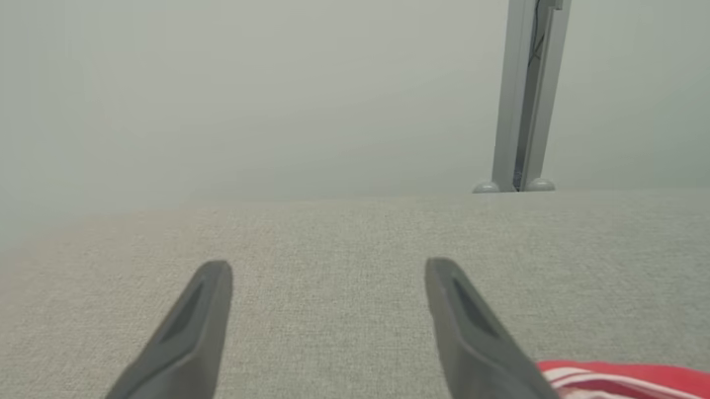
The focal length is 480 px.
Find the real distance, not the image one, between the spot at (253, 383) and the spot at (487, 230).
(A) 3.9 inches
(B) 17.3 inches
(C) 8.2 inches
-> (C) 8.2 inches
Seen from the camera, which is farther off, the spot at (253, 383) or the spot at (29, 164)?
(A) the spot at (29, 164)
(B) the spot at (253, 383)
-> (A) the spot at (29, 164)
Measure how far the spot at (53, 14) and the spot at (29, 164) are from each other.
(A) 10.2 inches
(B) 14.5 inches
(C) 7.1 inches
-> (A) 10.2 inches
